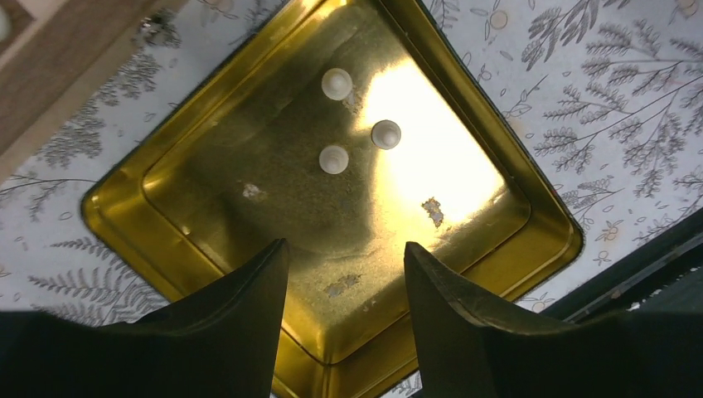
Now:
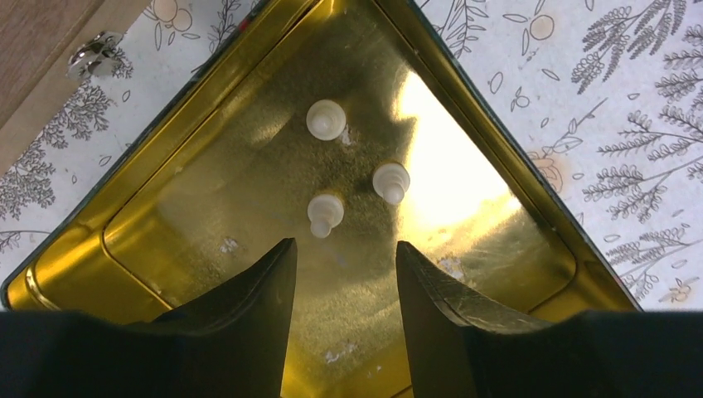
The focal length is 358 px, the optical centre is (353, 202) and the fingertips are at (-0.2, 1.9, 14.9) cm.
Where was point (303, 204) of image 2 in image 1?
[315, 154]
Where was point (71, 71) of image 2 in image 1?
[137, 38]
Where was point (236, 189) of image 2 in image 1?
[260, 141]
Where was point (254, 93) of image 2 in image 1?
[281, 61]
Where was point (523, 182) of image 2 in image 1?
[488, 137]
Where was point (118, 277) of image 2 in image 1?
[153, 220]
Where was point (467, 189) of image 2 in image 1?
[446, 145]
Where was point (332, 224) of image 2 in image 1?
[338, 170]
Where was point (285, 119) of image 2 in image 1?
[304, 84]
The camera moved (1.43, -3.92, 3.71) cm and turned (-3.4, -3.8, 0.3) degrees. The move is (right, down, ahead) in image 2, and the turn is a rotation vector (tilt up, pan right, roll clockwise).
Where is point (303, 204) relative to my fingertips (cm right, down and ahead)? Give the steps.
Same point in image 1: (315, 154)
Lens distortion: small
Corrected for the turn = (315, 154) rotated by (3.4, 3.8, -0.3) degrees = (338, 133)
Disparity in y = 133 - 204 = -71 px
Pixels from centre = 133 - 202 = -69 px
Depth = (focal length × move down - pixels from centre × move ahead) / disparity = (358 × (-3.92) - (-69) × 3.71) / (-71) = (-1403.36 - (-255.99)) / (-71) = -1147.37 / (-71) = 16.2 cm
Right of the camera = (x - centre x) × depth / focal length = (303 - 353) × 16.2 / 358 = -2.3 cm
Down from the camera = (y - centre y) × depth / focal length = (204 - 202) × 16.2 / 358 = 0.1 cm
From the fingertips = (right, down, depth) - fingertips = (-2.3, 0.1, 16.2) - (-0.2, 1.9, 14.9) = (-2.1, -1.8, 1.3) cm
If I closed now, would that point be between the fingertips? no
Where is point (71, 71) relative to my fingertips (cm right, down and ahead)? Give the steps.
Same point in image 1: (137, 38)
Lens distortion: small
Corrected for the turn = (137, 38) rotated by (3.4, 3.8, -0.3) degrees = (162, 19)
Disparity in x = 162 - 71 = 91 px
Pixels from centre = 162 - 353 = -191 px
Depth = (focal length × move right - pixels from centre × move ahead) / disparity = (358 × 1.43 - (-191) × 3.71) / 91 = (511.94 - (-708.61)) / 91 = 1220.55 / 91 = 13.4 cm
Right of the camera ≈ -10.7 cm
Down from the camera ≈ -5.0 cm
From the fingertips = (right, down, depth) - fingertips = (-10.7, -5.0, 13.4) - (-0.2, 1.9, 14.9) = (-10.5, -6.9, -1.5) cm
If I closed now, would that point be between the fingertips? no
